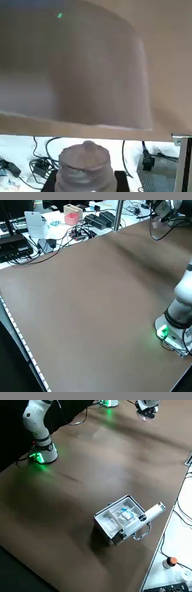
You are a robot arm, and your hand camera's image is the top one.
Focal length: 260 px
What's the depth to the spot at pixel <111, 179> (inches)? It's about 5.0 in away.
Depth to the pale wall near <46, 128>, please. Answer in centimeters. The pale wall near <46, 128> sits about 76.0 cm away.
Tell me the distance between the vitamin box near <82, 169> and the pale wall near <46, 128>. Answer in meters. My estimate is 0.657 m.
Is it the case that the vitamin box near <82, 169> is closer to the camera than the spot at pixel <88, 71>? Nope
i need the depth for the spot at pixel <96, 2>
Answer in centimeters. Looks like 39.1 cm.
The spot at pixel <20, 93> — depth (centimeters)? I'd say 8.3 cm.
